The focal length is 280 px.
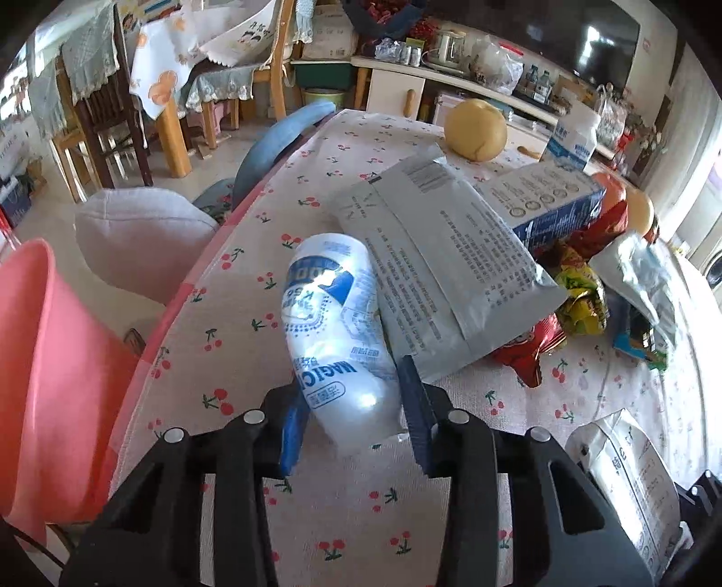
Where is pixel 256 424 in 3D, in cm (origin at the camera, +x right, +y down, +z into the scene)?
(-3.0, 3.8, 7.1)

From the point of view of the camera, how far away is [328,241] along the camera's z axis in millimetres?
115

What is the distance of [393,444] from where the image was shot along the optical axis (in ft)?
0.364

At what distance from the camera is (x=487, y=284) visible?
124 millimetres

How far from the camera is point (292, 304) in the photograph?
0.097m

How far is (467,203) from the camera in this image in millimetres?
143

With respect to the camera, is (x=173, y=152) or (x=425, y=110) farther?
(x=425, y=110)

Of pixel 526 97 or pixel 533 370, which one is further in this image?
pixel 526 97

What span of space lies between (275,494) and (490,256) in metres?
0.151

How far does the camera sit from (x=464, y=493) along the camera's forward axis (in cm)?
4.7

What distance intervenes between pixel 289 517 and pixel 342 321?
0.089 metres

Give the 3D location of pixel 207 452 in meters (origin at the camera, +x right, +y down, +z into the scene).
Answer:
(-0.044, 0.047, 0.063)

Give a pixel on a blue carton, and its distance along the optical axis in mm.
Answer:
(555, 203), 144 mm

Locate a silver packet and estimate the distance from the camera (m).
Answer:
(442, 253), 0.136 m

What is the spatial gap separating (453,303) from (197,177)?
127.7cm

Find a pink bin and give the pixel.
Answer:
[41,384]

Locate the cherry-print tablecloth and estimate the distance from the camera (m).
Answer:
(217, 361), 0.125 m

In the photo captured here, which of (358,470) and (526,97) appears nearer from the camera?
(358,470)

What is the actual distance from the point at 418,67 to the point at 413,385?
4.352 feet

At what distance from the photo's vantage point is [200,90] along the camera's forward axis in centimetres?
84.9

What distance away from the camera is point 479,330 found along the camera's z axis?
12.2 cm

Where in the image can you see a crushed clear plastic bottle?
(343, 325)
